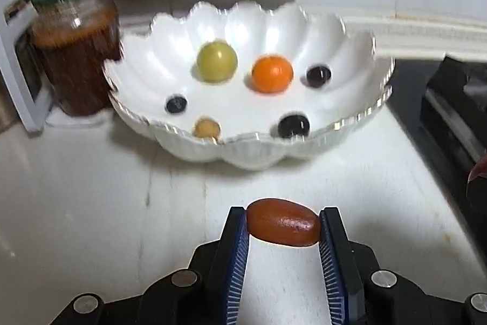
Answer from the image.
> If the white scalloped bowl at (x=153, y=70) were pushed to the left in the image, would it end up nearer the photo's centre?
no
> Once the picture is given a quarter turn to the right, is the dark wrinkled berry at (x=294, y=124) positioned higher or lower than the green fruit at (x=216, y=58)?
lower
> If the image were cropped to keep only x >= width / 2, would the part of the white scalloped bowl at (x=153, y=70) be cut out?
yes
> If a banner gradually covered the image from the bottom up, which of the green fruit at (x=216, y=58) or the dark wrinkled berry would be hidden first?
the dark wrinkled berry
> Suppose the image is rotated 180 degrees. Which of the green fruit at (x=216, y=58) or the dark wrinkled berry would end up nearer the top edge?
the dark wrinkled berry
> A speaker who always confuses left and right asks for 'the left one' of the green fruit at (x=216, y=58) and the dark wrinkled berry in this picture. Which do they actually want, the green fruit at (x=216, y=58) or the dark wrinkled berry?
the dark wrinkled berry
